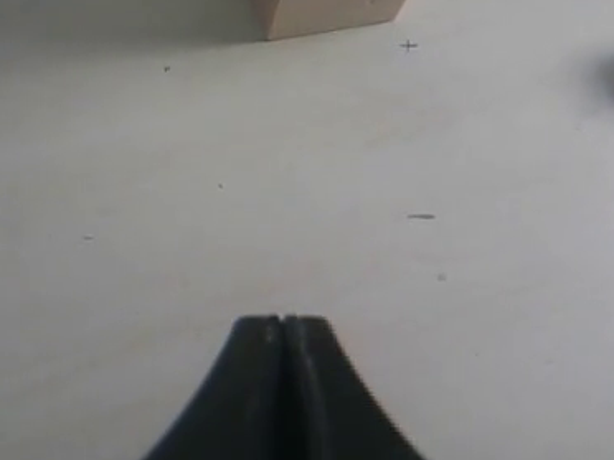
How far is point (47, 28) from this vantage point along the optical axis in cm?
40.7

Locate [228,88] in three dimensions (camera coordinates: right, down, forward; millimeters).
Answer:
(-41, -74, 417)

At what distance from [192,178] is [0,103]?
0.099 m

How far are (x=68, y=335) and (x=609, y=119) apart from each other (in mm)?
315

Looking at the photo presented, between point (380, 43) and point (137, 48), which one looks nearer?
point (137, 48)

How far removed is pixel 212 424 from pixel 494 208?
0.355m

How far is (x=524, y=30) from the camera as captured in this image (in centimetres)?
47.8

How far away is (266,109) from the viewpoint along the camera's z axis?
41.7cm

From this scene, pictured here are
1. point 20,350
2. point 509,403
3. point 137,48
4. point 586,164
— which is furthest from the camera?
point 586,164

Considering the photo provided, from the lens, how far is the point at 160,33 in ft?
1.382

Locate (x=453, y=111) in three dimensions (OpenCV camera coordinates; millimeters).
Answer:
(80, -65, 443)

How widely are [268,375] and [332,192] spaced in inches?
12.25

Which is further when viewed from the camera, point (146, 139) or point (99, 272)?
point (146, 139)

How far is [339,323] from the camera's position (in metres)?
0.381

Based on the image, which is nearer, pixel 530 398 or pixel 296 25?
pixel 530 398

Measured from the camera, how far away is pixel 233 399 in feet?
0.301

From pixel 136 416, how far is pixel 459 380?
0.480ft

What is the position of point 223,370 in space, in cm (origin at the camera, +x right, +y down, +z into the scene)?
(-1.0, 1.7, 9.9)

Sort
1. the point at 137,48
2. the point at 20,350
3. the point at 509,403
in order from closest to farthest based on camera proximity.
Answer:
the point at 20,350, the point at 509,403, the point at 137,48

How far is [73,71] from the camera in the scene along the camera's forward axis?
1.314 feet

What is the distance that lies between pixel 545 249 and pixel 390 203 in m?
0.083

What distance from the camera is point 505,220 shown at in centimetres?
42.3

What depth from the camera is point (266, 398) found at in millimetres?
94
